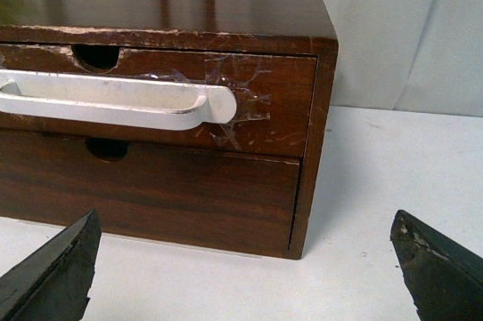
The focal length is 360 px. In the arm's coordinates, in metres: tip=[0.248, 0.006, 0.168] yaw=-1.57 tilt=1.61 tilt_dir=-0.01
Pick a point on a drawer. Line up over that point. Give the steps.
Drawer: pixel (281, 108)
Spot straight below the gripper: below the picture
Gap right in the picture ≈ 0.043 m
Gap up in the picture ≈ 0.158 m
Picture right, in the arm's axes = (cos(yaw), sin(yaw)) = (cos(-1.57), sin(-1.57)) = (0.001, -1.000)
Picture up, in the arm's axes = (-sin(yaw), cos(yaw)) = (1.000, 0.001)
Move = gap right * picture right + gap up * picture up = 0.043 * (0.001, -1.000) + 0.158 * (1.000, 0.001) = (0.158, -0.043) m
Target = tip + move = (0.248, 0.006) + (0.158, -0.043) = (0.406, -0.037) m
Length of the move = sqrt(0.158^2 + (-0.043)^2) = 0.164 m
Lined up already (within 0.02 m)? 0.164 >= 0.02, so no
